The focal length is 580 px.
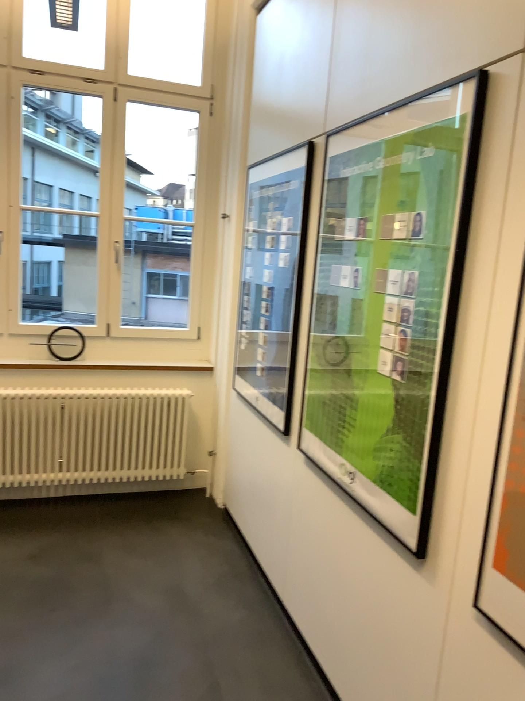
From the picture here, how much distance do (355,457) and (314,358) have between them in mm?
540

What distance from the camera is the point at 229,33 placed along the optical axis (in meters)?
3.75

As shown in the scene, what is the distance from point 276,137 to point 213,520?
2.25m

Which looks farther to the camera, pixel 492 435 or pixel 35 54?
pixel 35 54

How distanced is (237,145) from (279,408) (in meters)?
1.62

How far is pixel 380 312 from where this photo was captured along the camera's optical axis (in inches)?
74.1

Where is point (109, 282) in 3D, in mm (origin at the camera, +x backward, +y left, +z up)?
(-3830, 999, 399)

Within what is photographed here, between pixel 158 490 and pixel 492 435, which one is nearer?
pixel 492 435

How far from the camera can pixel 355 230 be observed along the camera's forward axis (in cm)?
208

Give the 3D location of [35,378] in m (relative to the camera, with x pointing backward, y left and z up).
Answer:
(-3.60, 1.40, -0.22)

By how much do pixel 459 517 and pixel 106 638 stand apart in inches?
65.8

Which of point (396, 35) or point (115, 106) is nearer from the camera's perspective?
point (396, 35)

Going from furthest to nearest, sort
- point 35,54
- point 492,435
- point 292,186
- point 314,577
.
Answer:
point 35,54 → point 292,186 → point 314,577 → point 492,435

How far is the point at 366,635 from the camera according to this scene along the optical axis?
6.46ft

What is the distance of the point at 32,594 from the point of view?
8.79 feet

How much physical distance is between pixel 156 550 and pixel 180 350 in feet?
4.47

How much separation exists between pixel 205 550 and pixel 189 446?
864 mm

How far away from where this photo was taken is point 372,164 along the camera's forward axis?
6.49 ft

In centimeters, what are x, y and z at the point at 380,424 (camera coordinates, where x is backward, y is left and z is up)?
(-186, -38, -26)

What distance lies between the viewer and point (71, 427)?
3.65 m

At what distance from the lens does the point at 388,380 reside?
5.98 feet

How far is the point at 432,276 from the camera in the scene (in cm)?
161

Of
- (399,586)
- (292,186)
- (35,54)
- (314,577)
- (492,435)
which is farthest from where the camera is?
(35,54)
